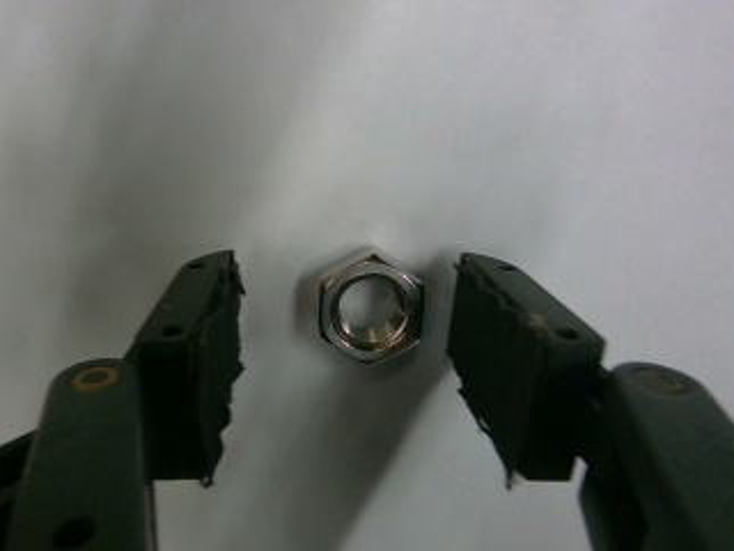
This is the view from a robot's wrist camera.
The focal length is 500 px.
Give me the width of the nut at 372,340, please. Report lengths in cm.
Approximately 2.1 centimetres.
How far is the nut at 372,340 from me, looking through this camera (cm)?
About 10.7 centimetres from the camera.
